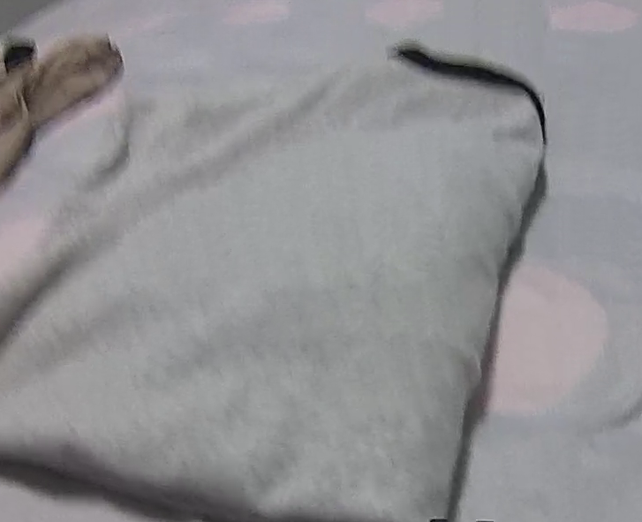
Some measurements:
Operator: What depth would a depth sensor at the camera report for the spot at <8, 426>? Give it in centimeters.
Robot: 24.4
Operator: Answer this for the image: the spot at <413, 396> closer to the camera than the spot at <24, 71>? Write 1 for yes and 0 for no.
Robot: 1
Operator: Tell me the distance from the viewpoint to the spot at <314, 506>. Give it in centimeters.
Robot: 18.3
